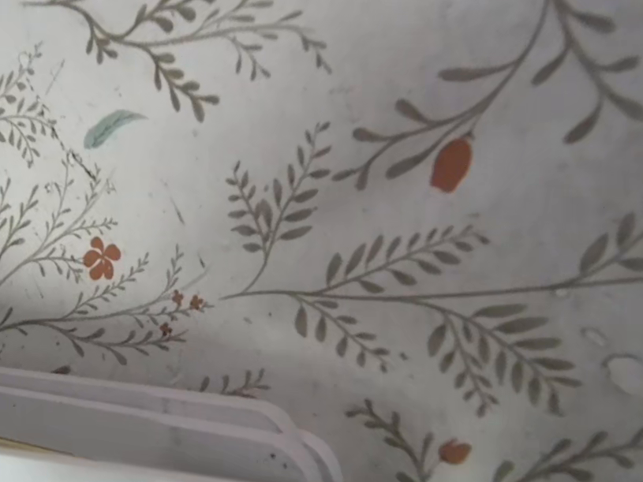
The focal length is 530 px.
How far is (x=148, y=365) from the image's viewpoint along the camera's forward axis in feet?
0.51

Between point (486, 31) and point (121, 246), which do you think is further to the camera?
point (121, 246)

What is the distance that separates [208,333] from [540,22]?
0.10 meters

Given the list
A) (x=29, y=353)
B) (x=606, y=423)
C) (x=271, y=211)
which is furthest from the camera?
(x=29, y=353)

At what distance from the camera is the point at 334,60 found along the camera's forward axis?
14.4cm

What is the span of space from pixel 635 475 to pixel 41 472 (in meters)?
0.12

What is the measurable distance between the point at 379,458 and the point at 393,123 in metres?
0.07

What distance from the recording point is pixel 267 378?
0.14 metres

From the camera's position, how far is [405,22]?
0.459 ft

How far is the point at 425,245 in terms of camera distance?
0.14 m

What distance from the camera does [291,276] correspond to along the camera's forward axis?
0.471ft

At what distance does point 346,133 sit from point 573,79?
0.147 ft

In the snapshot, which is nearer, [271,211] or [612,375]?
[612,375]

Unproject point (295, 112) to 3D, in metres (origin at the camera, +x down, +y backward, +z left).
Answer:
(-0.031, -0.146, 0.008)

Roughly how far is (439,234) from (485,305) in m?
0.02

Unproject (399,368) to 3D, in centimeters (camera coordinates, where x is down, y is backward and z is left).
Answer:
(2.9, -13.5, -1.7)

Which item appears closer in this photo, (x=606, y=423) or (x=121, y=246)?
(x=606, y=423)

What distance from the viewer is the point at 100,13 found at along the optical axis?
16.5 centimetres

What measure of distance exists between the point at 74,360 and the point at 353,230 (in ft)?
0.33

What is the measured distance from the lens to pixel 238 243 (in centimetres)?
14.8

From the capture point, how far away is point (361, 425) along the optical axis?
0.448 feet

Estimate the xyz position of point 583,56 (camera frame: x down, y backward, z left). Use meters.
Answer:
(-0.033, -0.130, -0.049)

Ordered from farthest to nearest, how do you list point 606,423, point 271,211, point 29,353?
point 29,353
point 271,211
point 606,423
